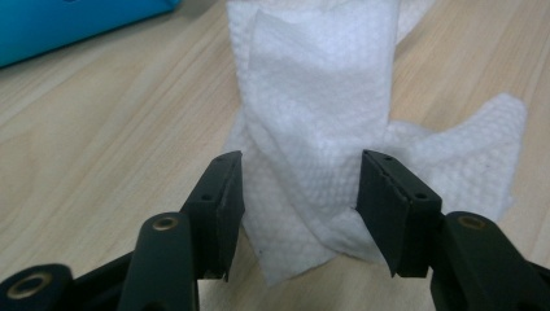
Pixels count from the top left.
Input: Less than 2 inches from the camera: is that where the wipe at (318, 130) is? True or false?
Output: false
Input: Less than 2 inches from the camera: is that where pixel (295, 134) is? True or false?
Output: false
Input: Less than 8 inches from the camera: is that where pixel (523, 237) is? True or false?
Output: true
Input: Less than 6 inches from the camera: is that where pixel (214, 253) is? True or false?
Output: true
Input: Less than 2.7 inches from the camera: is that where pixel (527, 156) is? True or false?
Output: false
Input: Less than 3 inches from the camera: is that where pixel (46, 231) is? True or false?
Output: false
